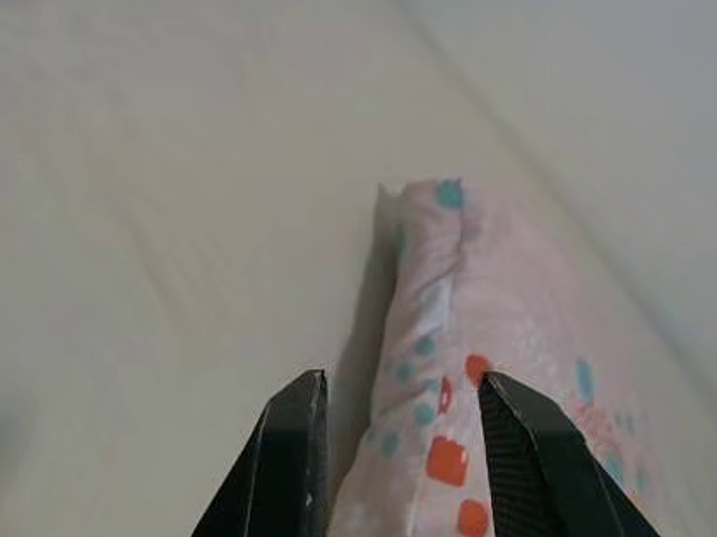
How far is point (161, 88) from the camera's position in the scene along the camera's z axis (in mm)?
530

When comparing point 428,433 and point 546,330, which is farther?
point 546,330

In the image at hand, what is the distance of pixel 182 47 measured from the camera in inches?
22.36

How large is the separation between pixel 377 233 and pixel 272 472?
541mm

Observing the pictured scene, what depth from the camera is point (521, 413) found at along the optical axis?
93mm

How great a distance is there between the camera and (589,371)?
0.560m

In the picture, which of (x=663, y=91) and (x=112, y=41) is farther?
(x=663, y=91)

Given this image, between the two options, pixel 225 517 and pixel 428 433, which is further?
pixel 428 433

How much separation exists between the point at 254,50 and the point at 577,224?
0.480 metres

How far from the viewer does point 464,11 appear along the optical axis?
898 mm

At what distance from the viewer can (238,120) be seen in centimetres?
57.1

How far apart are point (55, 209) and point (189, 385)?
0.447 feet

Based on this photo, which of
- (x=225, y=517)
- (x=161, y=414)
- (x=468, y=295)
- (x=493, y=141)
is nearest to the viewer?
(x=225, y=517)

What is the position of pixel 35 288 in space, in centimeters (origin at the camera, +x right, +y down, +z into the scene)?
(-18.6, 1.1, 39.4)

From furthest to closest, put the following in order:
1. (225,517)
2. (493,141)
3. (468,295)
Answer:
(493,141) > (468,295) > (225,517)

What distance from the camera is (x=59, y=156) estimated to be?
445 mm

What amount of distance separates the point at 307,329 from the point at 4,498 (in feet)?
0.766

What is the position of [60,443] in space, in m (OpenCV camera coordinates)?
(-0.159, 0.093, 0.362)

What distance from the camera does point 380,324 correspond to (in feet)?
1.852

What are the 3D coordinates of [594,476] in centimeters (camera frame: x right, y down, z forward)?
(2.8, 2.4, 8.1)

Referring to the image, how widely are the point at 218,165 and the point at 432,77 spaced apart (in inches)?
15.41

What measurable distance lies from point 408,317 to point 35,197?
0.253 metres

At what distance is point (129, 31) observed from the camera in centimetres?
53.6
